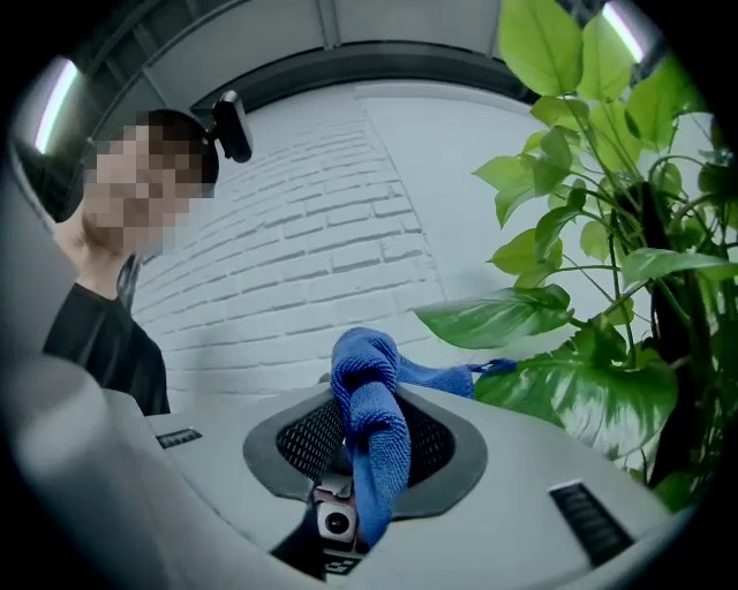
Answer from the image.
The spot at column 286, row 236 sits 467 mm from the camera.
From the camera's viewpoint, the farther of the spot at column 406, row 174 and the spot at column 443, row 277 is the spot at column 406, row 174.
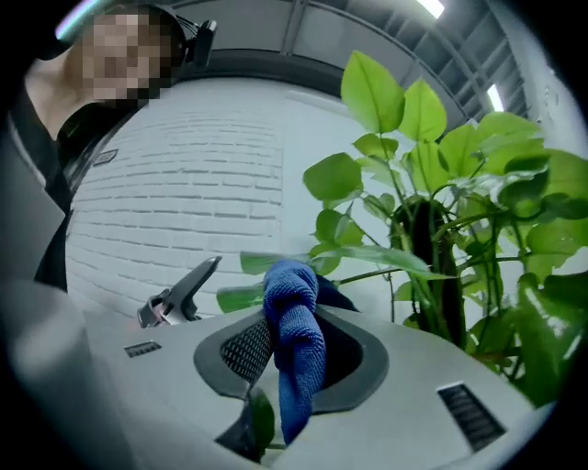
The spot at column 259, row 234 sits 476 mm from the camera.
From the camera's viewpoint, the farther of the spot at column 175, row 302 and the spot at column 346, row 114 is the spot at column 346, row 114.
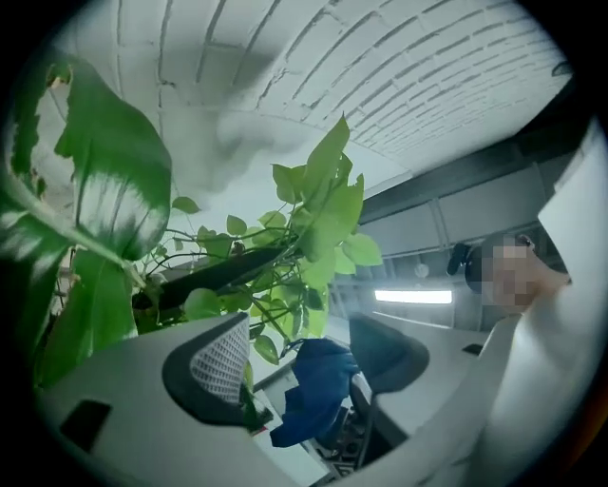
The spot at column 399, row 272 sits 2218 mm from the camera.
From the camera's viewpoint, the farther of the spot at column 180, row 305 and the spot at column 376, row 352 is the spot at column 180, row 305.
